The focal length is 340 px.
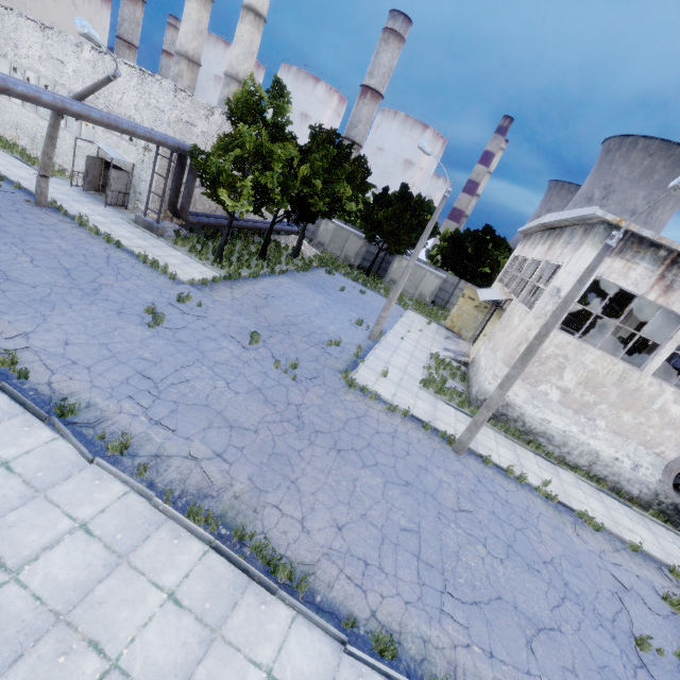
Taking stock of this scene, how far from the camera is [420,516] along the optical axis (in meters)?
9.50

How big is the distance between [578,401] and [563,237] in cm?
850

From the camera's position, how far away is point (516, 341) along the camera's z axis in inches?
621

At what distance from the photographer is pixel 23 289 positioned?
10914 millimetres

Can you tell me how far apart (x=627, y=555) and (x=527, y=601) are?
6.57 m

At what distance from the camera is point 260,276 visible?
21766mm

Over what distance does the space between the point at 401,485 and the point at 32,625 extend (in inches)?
327

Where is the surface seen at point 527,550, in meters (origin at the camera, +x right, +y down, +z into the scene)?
(5.57, 6.27, 10.10)

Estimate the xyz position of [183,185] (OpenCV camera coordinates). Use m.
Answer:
(-10.64, -10.49, 23.08)

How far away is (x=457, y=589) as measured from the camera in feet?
26.2

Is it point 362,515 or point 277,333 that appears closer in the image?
point 362,515

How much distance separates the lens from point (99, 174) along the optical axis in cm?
2217

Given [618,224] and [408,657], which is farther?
[618,224]

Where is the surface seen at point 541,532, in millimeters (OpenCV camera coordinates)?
(6574, 6297, 11102)

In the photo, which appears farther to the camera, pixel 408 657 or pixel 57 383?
pixel 57 383

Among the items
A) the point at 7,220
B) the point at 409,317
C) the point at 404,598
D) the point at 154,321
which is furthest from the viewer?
the point at 409,317

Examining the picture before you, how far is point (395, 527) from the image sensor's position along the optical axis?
8.82 m

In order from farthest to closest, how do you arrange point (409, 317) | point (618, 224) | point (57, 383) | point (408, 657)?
point (409, 317), point (618, 224), point (57, 383), point (408, 657)

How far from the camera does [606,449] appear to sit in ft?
51.0

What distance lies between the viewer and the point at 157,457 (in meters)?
7.74

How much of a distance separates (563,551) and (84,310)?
17.3 meters

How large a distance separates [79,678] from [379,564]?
545 centimetres

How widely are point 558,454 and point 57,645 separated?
728 inches
